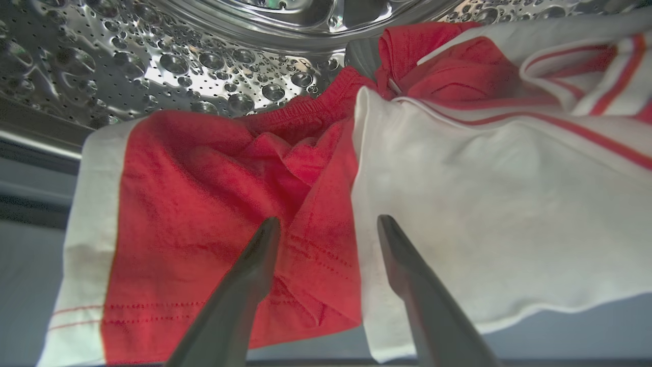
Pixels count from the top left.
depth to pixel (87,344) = 75 millimeters
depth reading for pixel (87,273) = 83 millimeters
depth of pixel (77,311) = 76 millimeters
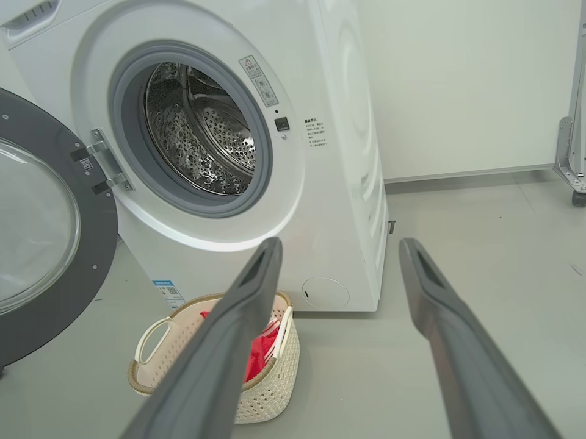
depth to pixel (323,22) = 414 millimeters
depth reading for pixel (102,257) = 602 millimeters
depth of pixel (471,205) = 909 millimeters
